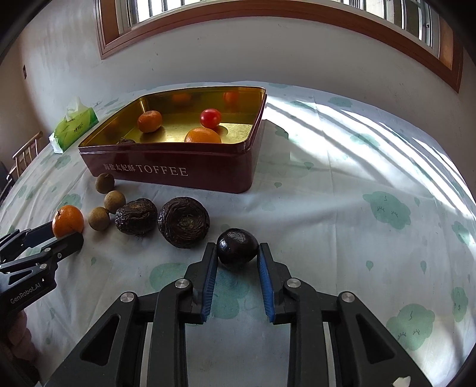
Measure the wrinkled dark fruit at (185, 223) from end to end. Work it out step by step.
True size ≈ 3.6 cm
Endpoints: (169, 200), (198, 242)
Apparent size = √((198 − 169)² + (242 − 200)²) = 51 px
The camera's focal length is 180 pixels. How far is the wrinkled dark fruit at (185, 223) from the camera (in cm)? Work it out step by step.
Depth = focal length × true size / apparent size = 180 × 3.6 / 51 = 12.7 cm
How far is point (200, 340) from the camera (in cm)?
9.0
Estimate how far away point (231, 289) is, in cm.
11.3
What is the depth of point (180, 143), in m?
0.137
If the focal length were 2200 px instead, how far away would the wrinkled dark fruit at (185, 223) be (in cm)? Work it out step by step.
Depth = focal length × true size / apparent size = 2200 × 3.6 / 51 = 155.3 cm
